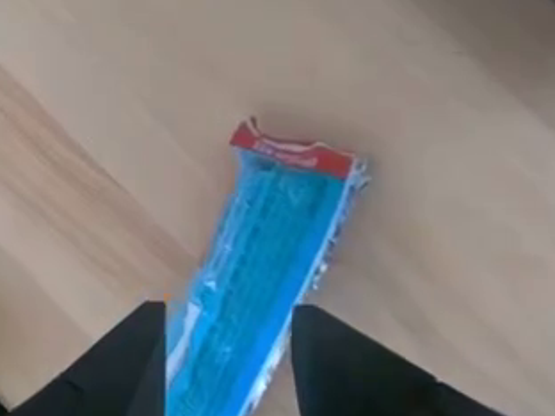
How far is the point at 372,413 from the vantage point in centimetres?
7.0

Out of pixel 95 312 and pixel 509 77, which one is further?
pixel 95 312

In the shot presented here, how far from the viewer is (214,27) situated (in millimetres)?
159

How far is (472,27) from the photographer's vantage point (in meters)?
0.152

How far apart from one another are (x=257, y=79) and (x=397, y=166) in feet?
0.144

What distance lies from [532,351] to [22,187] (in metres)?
0.154

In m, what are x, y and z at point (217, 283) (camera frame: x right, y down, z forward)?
(-0.016, 0.020, 0.148)

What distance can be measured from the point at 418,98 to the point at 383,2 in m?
0.026

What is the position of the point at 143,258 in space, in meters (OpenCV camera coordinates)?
(-0.041, 0.015, 0.171)

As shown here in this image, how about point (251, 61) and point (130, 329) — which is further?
point (251, 61)

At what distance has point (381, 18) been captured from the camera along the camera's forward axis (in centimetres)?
15.4

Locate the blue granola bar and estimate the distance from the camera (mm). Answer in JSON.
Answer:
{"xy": [244, 310], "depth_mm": 147}

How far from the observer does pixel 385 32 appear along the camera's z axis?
15.4cm

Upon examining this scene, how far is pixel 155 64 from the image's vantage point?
162 mm

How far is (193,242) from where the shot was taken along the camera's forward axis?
0.168m

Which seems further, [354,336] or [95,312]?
[95,312]

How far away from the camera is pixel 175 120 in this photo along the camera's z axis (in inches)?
6.45

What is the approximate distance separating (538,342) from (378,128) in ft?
0.228
